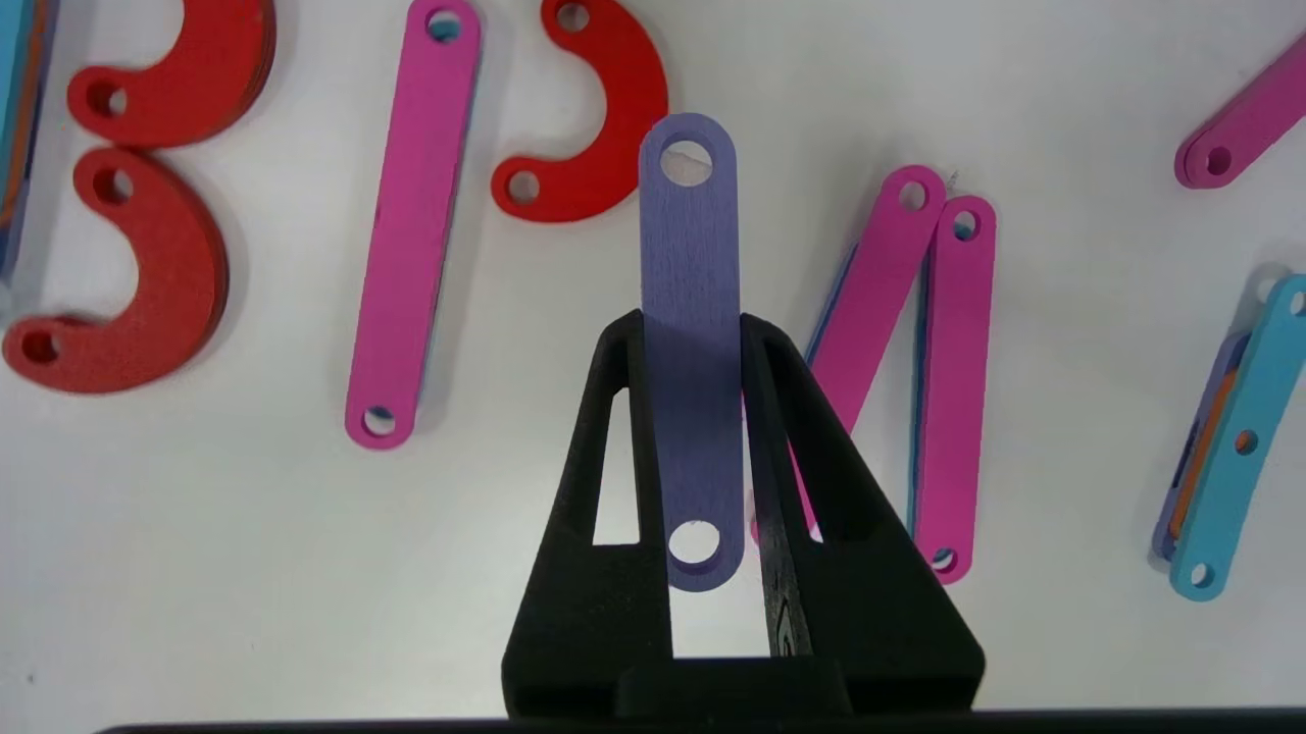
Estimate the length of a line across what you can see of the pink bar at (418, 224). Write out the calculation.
True span ≈ 2.1 cm
Edge pixels: (376, 217), (448, 229)
Apparent span = √((448 - 376)² + (229 - 217)²) = 73 px
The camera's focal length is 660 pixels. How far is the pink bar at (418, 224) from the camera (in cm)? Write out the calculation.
Depth = focal length · true span / apparent span = 660 · 2.1 / 73 = 19.0 cm
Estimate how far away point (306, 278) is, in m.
0.20
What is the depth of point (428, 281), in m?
0.19
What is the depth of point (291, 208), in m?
0.19
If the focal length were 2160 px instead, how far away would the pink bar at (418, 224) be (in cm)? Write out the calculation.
Depth = focal length · true span / apparent span = 2160 · 2.1 / 73 = 62.1 cm
